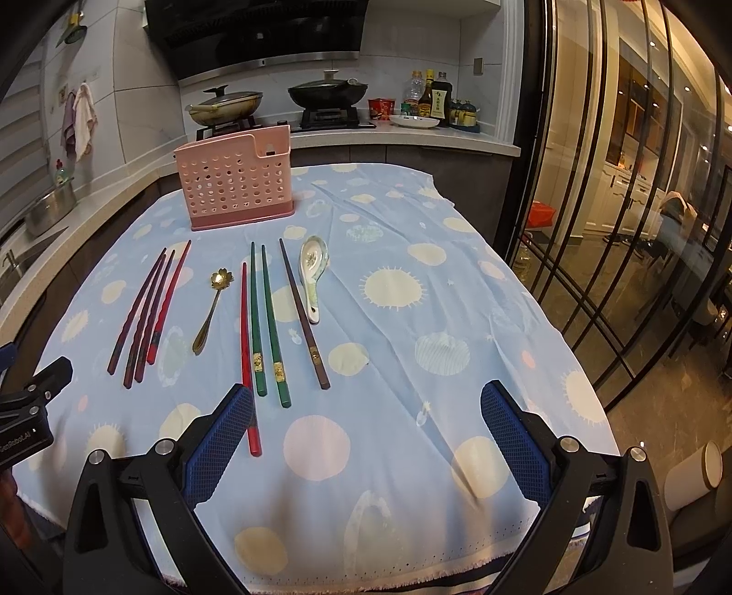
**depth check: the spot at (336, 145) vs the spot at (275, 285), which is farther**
The spot at (336, 145)

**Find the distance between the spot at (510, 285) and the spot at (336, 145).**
73.1 cm

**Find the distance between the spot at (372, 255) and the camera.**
34.6 cm

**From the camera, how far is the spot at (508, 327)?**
26.1 cm

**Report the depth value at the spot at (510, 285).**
31.5 cm

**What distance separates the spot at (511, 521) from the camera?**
12.8 cm

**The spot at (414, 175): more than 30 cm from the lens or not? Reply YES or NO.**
YES

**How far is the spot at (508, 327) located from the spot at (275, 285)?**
25.0 cm

